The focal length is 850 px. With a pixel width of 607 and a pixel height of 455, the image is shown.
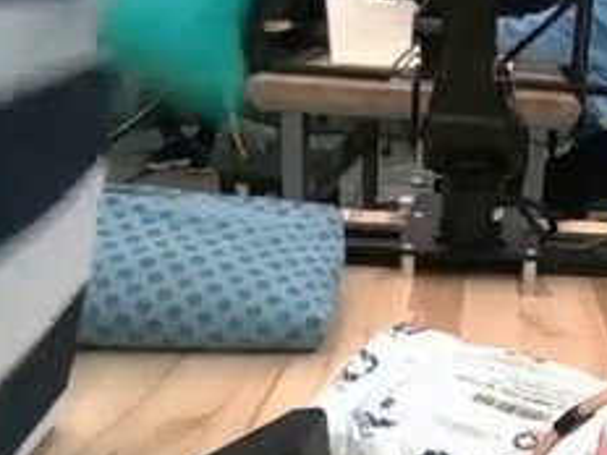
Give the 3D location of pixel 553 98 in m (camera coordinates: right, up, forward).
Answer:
(0.558, 0.296, 1.868)

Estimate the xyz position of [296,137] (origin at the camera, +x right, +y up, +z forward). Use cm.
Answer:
(-0.4, 22.4, 222.7)

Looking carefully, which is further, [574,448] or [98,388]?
[98,388]

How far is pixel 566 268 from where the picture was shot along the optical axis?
73.6 cm

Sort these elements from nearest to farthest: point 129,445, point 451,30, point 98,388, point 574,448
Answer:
1. point 574,448
2. point 129,445
3. point 98,388
4. point 451,30

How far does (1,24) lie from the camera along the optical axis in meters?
0.231

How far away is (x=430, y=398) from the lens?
1.400ft

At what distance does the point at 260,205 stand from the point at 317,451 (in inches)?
23.99

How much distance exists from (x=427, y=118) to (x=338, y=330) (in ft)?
0.642

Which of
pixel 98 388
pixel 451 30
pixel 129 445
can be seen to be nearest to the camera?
pixel 129 445

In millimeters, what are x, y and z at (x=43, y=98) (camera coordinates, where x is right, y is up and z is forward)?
(-68, 35, 261)

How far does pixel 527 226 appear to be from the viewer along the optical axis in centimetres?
77.2

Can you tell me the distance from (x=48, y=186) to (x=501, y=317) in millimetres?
436

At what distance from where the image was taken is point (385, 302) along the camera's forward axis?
68.6 centimetres

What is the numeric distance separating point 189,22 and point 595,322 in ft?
1.498

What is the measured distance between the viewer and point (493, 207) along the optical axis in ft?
2.447

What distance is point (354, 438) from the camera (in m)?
0.418

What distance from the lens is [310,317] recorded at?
1.943 ft

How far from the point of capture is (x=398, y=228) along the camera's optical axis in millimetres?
825

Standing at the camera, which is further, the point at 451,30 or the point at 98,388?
the point at 451,30

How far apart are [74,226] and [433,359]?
21.6cm

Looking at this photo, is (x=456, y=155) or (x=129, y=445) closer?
(x=129, y=445)

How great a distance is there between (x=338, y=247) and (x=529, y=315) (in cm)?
15.9
